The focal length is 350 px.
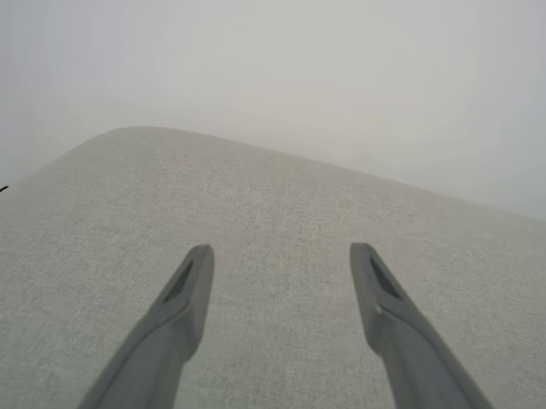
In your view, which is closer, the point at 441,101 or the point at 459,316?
the point at 459,316

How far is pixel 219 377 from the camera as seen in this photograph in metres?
0.203

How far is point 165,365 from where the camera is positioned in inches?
2.80

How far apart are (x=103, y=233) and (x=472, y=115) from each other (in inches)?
24.45

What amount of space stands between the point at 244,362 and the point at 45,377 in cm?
10.9

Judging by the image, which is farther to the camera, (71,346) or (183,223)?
(183,223)

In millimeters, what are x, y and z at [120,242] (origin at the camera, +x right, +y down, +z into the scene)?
(-119, 30, 276)

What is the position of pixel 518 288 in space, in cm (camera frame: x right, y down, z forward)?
(22.1, 7.6, 30.2)

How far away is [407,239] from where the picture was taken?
0.334m

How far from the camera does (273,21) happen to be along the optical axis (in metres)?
0.565

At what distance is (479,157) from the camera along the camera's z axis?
649mm

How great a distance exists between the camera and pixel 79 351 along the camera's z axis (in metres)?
0.203

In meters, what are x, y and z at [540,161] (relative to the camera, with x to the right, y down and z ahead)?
(0.513, -0.083, 0.635)

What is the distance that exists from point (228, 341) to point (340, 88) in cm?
51.1

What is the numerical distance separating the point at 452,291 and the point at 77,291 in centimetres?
28.4

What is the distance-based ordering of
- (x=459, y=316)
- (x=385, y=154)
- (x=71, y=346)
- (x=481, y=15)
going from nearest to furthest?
(x=71, y=346)
(x=459, y=316)
(x=481, y=15)
(x=385, y=154)

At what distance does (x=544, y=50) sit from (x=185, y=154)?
59.3 cm

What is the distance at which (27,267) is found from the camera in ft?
0.803

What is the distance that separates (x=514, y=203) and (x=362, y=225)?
1.753ft

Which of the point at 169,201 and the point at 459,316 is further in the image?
the point at 169,201

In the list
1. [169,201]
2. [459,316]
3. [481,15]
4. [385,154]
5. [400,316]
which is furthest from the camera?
[385,154]

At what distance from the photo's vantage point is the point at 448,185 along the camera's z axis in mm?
684

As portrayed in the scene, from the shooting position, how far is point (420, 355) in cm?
6.6
